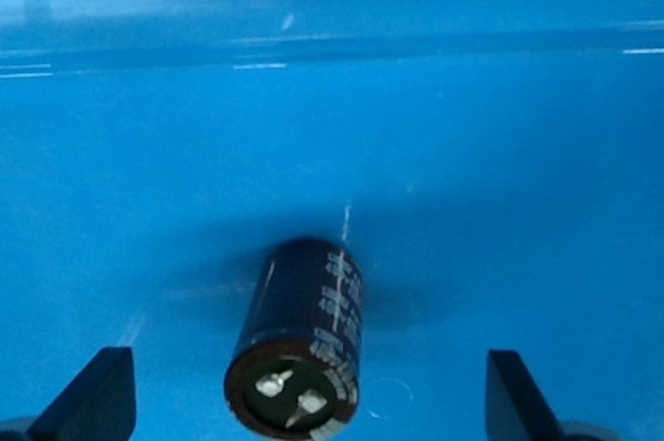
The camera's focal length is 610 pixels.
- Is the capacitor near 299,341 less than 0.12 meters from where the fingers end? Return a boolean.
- True
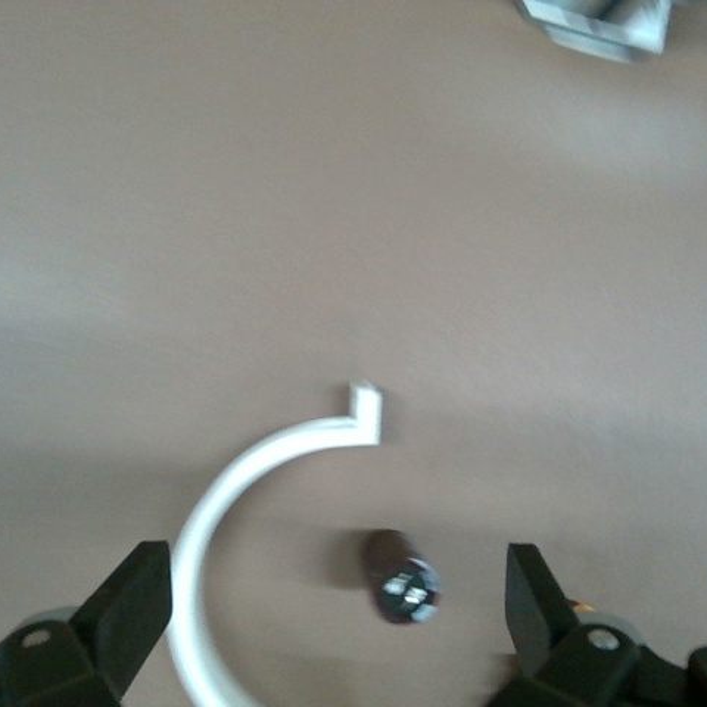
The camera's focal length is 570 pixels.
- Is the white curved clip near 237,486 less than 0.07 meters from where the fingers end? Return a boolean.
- False
